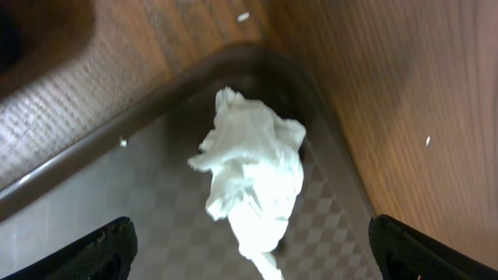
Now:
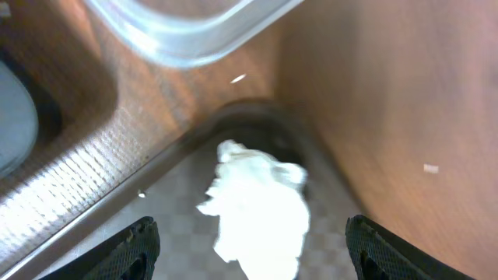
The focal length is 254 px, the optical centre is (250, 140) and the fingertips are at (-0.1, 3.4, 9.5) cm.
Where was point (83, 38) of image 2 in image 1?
out of view
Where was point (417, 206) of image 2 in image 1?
[410, 177]
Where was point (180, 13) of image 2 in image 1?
out of view
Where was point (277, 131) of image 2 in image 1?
[282, 83]
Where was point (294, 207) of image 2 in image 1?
[291, 170]
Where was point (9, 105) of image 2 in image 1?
out of view
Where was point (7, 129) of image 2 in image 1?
out of view
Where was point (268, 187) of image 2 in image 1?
[269, 144]
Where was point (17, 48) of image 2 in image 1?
out of view
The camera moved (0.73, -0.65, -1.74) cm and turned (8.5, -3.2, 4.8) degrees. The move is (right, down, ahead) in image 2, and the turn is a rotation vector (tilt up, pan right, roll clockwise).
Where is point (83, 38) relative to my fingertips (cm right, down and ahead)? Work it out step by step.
Match in image 1: out of view, so can't triangulate
Estimated depth ≈ 13.6 cm
Right of the camera ≈ -9.1 cm
Down from the camera ≈ -5.5 cm
From the fingertips = (right, down, depth) - fingertips = (-9.1, -5.5, 13.6) - (-0.1, 3.4, 9.5) = (-9.0, -8.9, 4.1) cm
If I closed now, would that point be between the fingertips? no
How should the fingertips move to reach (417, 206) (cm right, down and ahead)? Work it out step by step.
Match in image 1: (410, 177)
Lens distortion: small
With the camera's turn undone = (410, 177) rotated by (-8.5, 3.2, -4.8) degrees = (440, 204)
Disparity in x = 440 - 417 = 23 px
Pixels from centre = 440 - 250 = 190 px
Depth = (focal length * move right - pixels from centre * move ahead) / disparity = (254 * 0.73 - 190 * (-1.74)) / 23 = (185.42 - (-330.6)) / 23 = 516.02 / 23 = 22.4 cm
Right of the camera ≈ 14.9 cm
Down from the camera ≈ 5.9 cm
From the fingertips = (right, down, depth) - fingertips = (14.9, 5.9, 22.4) - (-0.1, 3.4, 9.5) = (15.0, 2.5, 12.9) cm
If I closed now, would that point be between the fingertips? no
